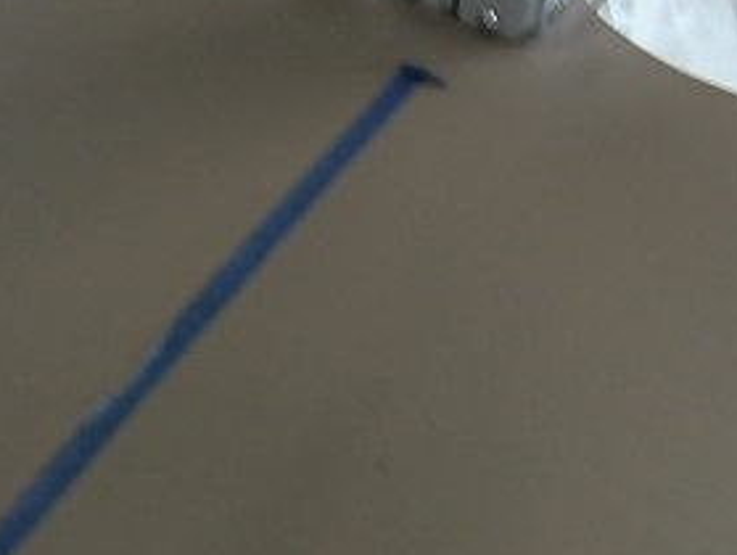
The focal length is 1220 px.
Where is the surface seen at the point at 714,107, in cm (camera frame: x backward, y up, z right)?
(-45.1, 6.2, 12.7)

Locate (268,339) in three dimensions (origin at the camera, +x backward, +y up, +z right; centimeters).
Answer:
(-36.7, -1.9, -3.0)

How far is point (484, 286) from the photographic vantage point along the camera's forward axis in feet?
1.266

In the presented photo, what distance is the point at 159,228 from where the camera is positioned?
393 millimetres

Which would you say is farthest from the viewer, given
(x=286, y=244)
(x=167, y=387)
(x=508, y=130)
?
(x=508, y=130)

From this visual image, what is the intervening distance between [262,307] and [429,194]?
0.075 m

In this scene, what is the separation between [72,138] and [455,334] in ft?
0.483

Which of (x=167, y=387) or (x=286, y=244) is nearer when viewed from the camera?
(x=167, y=387)

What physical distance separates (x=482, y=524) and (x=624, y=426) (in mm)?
56

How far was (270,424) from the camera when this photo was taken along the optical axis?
346mm

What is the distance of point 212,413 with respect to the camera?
0.348 m

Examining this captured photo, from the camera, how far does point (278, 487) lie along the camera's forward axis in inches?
13.08

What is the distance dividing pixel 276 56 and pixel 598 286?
0.149 m

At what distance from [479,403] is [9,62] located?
0.211 m

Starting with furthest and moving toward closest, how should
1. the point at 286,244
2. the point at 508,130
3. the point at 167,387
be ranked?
1. the point at 508,130
2. the point at 286,244
3. the point at 167,387

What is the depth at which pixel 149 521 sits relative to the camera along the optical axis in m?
0.323

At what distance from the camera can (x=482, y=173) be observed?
0.420 metres

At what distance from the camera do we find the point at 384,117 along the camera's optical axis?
43.5cm

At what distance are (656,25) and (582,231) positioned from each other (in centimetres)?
28.1

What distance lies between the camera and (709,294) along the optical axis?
1.281ft

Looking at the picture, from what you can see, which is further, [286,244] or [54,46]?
[54,46]

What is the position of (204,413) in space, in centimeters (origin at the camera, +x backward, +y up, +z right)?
(-34.7, -3.9, -4.7)
